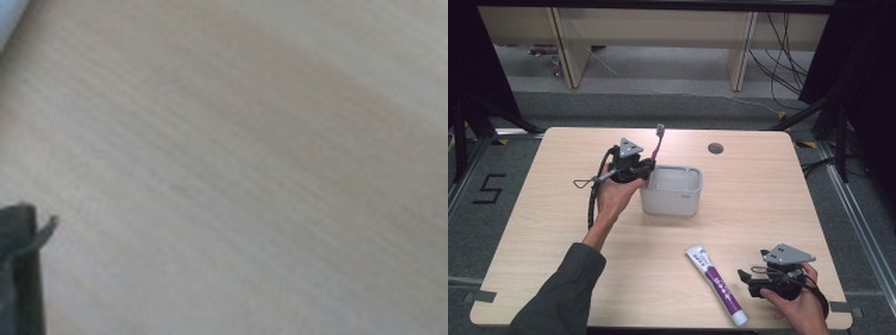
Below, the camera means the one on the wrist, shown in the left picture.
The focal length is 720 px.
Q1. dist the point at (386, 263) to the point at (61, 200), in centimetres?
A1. 6.8 centimetres.

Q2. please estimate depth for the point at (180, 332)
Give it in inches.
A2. 5.3 inches.

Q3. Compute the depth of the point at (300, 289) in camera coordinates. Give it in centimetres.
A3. 14.1 centimetres.

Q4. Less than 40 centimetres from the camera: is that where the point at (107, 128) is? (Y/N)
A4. Y.

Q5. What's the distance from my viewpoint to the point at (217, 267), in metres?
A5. 0.143 metres.

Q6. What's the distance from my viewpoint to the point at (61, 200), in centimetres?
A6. 15.0 centimetres.

